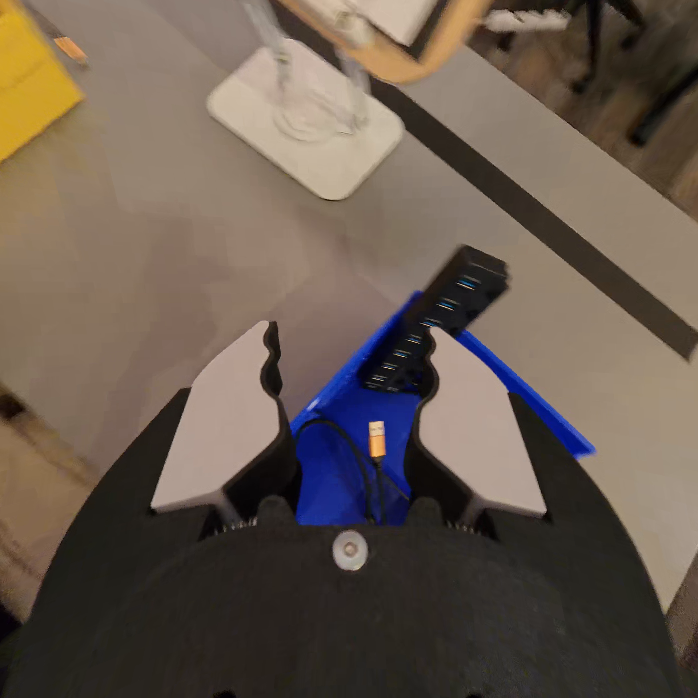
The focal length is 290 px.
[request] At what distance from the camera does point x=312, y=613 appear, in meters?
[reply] 0.042 meters.
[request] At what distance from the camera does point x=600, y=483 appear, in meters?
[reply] 0.356 meters.
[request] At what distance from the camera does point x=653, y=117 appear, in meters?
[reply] 1.288 meters.
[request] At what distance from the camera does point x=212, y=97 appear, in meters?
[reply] 0.393 meters.
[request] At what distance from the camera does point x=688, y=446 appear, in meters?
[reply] 0.372 meters.
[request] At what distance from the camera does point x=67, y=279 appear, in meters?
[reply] 0.344 meters.
